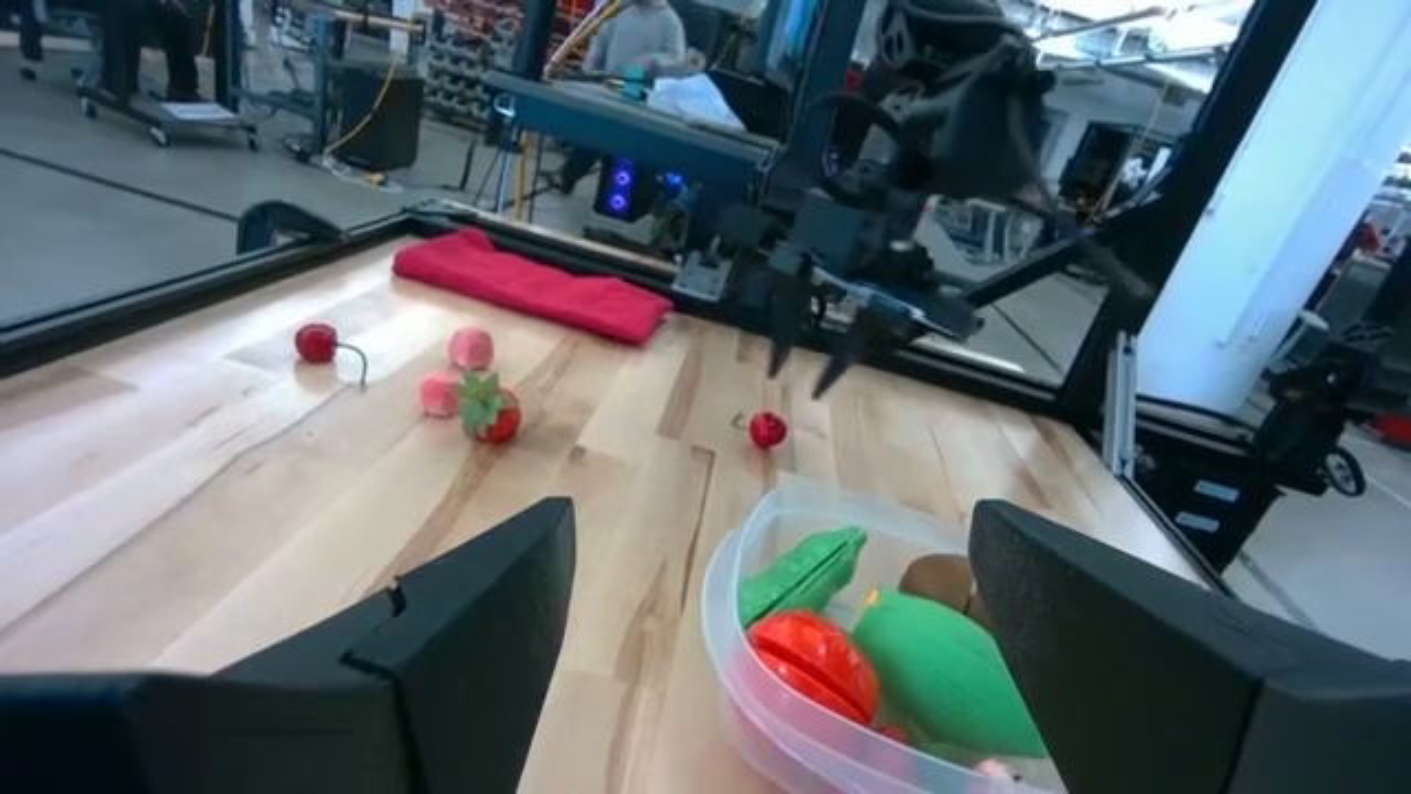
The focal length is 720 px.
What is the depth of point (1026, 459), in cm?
68.7
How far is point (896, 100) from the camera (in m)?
0.46
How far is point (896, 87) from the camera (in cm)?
46.6
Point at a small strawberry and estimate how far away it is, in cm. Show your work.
Location: (492, 417)
Opposite edges: (485, 439), (495, 376)
Size in pixels = √((495 - 485)² + (439 - 376)²) = 64 px
Actual size ≈ 4.1 cm
Distance from the camera = focal length × actual size / size in pixels = 720 × 4.1 / 64 = 46.1 cm
